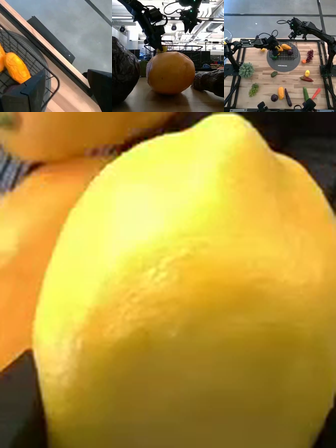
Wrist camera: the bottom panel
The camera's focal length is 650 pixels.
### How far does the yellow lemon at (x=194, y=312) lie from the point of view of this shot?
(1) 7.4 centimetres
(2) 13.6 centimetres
1

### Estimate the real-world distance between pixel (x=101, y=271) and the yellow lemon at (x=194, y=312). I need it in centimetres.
1.2 centimetres

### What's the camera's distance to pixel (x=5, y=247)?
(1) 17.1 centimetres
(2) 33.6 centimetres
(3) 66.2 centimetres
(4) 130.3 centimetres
1

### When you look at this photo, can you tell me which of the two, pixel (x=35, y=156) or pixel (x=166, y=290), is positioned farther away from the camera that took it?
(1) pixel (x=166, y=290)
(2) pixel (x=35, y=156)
2

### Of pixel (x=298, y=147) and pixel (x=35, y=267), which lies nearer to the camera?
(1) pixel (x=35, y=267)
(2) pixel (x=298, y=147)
1

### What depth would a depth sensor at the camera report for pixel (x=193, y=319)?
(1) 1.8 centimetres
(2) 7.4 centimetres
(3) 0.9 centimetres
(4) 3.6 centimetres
2

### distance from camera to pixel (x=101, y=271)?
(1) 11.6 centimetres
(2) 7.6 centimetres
2

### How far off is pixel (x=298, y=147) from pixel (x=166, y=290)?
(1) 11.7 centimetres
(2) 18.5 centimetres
2

